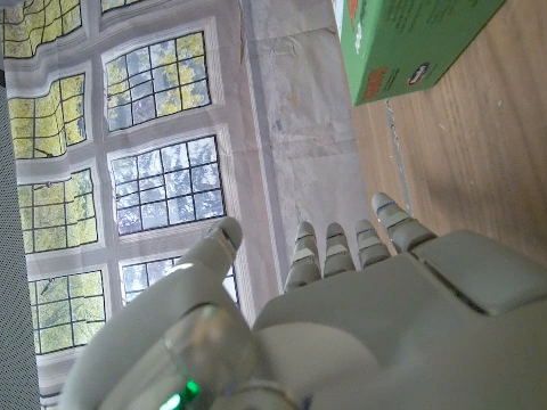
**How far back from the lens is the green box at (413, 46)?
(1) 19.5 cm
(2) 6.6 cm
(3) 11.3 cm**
3

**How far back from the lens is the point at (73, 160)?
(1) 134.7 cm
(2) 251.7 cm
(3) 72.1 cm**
3

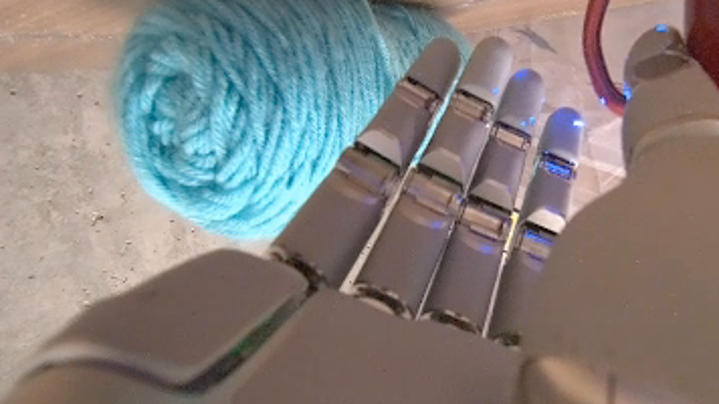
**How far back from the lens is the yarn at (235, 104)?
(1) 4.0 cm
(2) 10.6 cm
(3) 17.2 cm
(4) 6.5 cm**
3

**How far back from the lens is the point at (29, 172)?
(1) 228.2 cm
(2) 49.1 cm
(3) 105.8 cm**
2

